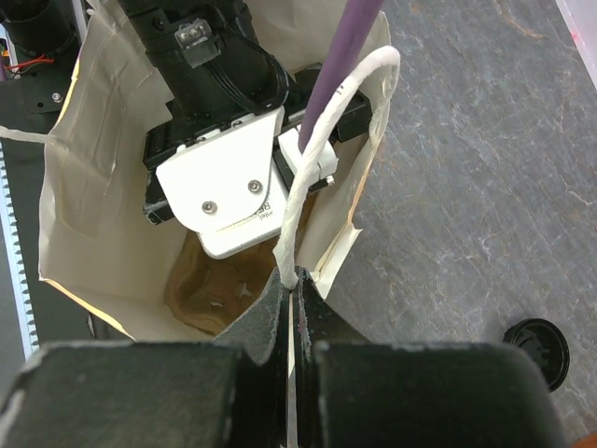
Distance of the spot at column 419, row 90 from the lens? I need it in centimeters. 52.4
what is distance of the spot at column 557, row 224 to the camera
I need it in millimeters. 518
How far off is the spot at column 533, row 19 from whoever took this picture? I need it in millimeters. 591
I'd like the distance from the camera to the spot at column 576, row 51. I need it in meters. 0.593
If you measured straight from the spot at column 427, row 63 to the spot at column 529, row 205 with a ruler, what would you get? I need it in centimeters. 25.3
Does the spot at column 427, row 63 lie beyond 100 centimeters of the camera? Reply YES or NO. NO.
